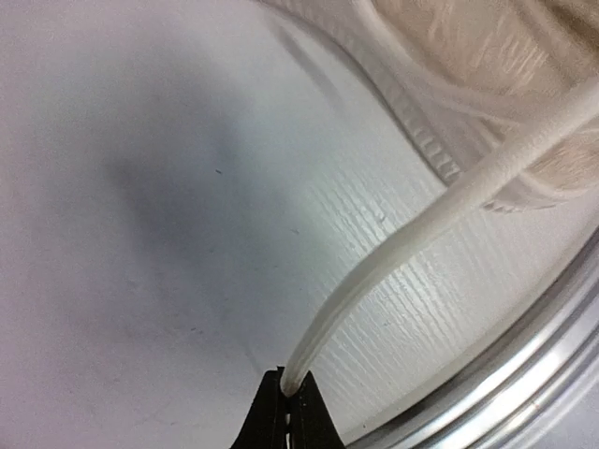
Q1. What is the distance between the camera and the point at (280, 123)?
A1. Around 12.2 cm

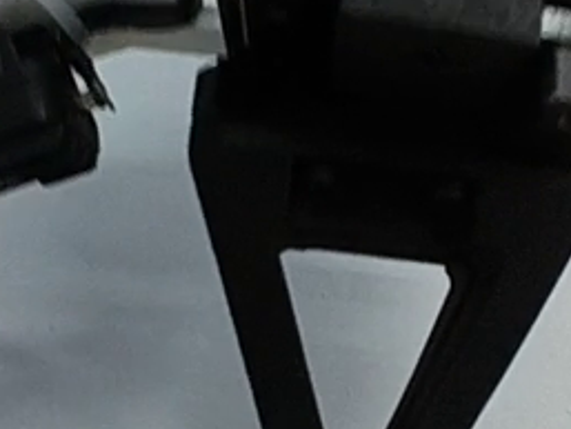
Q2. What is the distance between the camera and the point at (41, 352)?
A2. Around 25.6 cm

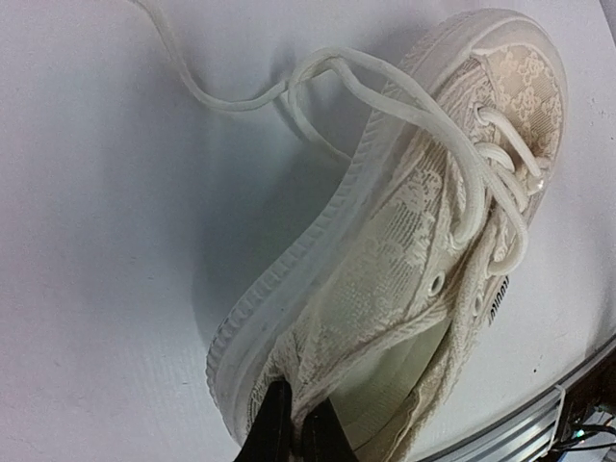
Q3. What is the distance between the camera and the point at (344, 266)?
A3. Around 7.7 cm

